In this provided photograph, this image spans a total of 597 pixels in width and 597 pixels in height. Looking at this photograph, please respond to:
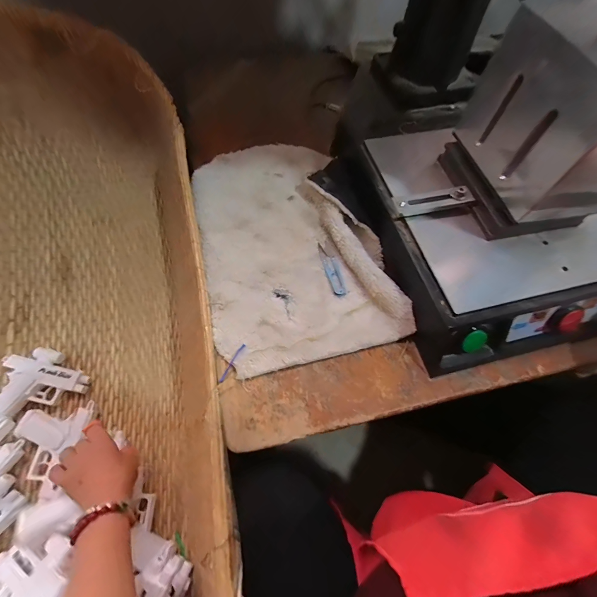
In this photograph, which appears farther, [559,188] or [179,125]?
[179,125]

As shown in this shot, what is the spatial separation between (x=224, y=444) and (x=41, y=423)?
0.357 metres

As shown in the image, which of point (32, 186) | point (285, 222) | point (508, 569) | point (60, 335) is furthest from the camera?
point (32, 186)

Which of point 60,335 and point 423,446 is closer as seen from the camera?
point 60,335

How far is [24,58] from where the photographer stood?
1.839 ft

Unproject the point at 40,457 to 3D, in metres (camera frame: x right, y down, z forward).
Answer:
(-0.416, 0.256, 0.488)

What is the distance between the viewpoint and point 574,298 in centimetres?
40.1

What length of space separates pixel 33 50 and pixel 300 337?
0.714 m

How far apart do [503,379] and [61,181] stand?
911mm

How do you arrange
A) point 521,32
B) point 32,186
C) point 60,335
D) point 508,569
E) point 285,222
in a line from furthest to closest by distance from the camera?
point 32,186 → point 60,335 → point 285,222 → point 521,32 → point 508,569

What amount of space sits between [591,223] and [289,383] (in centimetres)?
48.7

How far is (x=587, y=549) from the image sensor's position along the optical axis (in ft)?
0.691

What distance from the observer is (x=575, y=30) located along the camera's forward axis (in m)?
0.376

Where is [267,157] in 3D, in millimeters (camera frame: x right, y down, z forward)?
(-62, -279, 599)

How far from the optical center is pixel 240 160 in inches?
23.15

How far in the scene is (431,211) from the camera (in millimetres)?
440

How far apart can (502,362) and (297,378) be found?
0.289 metres

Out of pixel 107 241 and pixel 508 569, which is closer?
pixel 508 569

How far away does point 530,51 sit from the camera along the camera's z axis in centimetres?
33.7

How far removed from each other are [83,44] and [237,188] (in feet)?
1.190

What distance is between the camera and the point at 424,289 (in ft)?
1.336

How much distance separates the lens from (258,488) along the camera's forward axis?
394 mm

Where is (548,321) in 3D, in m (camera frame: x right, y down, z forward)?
(0.348, 0.033, 0.421)
